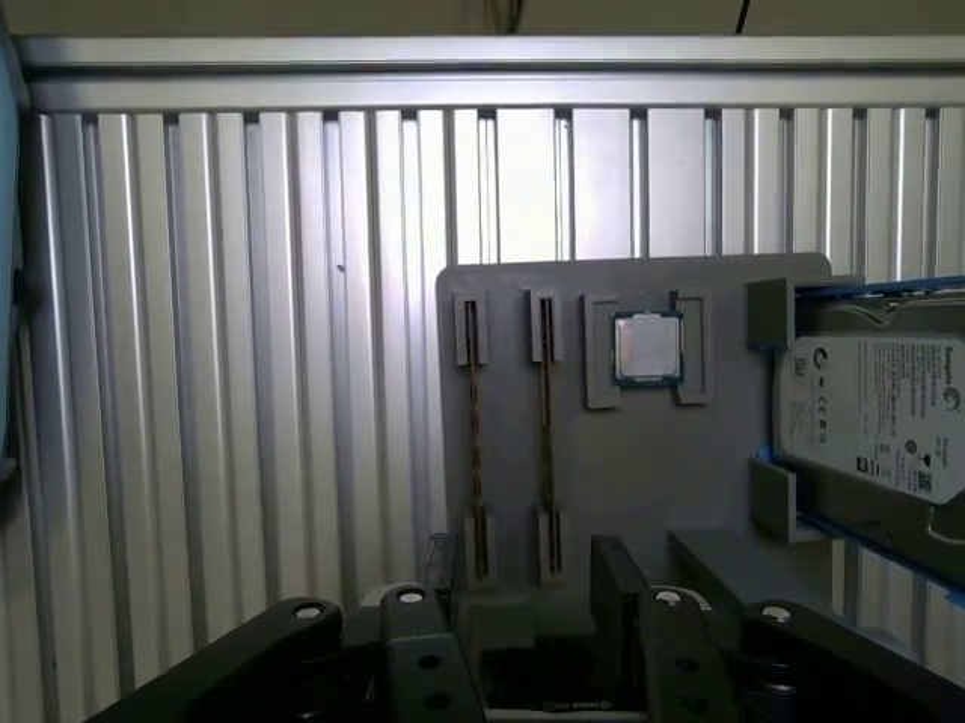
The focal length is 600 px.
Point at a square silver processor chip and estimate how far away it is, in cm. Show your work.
Position in the image: (649, 353)
Edges: (647, 314), (647, 384)
Apparent span = 384 - 314 = 70 px
Physical span ~ 3.5 cm
Distance = focal length * physical span / apparent span = 600 * 3.5 / 70 = 30.0 cm
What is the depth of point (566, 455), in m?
0.309
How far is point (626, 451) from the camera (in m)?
0.310
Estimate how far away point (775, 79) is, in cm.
30.9
